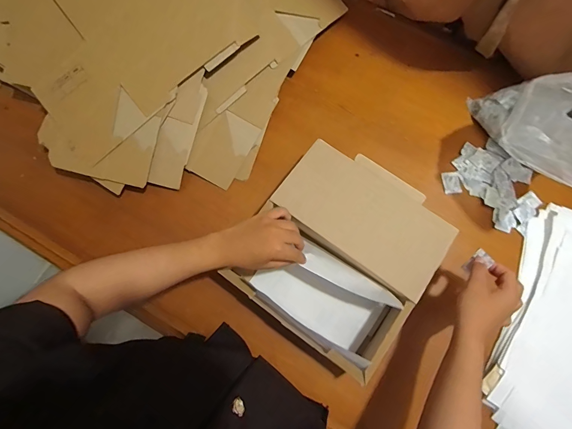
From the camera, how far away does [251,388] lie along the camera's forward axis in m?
0.30

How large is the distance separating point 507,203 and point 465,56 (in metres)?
0.31

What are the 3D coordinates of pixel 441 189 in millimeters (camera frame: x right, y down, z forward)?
(287, -46, 595)

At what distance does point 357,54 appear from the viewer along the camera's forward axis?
66.0 centimetres

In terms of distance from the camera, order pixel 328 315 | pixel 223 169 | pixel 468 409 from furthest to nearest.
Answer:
pixel 223 169 → pixel 328 315 → pixel 468 409

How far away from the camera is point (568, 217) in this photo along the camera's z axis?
0.55 metres

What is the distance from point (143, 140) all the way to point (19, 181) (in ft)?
0.91

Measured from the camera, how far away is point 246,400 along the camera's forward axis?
0.942 feet

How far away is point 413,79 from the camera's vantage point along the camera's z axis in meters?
0.65

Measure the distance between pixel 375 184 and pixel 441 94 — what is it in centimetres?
27.2

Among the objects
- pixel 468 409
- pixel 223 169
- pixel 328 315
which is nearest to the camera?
pixel 468 409

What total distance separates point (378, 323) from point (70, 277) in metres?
0.46

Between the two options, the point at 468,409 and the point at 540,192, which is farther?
the point at 540,192

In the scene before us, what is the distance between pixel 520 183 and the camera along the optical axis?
58.5 cm

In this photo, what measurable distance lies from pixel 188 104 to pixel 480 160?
54.3 cm

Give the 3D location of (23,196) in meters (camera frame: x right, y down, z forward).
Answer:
(-0.513, -0.036, 0.628)

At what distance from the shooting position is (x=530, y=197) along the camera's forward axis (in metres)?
0.58

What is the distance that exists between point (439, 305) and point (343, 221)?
22.5 centimetres

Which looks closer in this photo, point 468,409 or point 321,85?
point 468,409

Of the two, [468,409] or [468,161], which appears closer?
[468,409]

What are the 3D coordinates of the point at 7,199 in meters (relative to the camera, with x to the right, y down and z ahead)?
(-0.545, -0.030, 0.628)

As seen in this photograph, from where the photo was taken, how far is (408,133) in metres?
0.63

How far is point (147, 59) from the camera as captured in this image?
55.9 cm
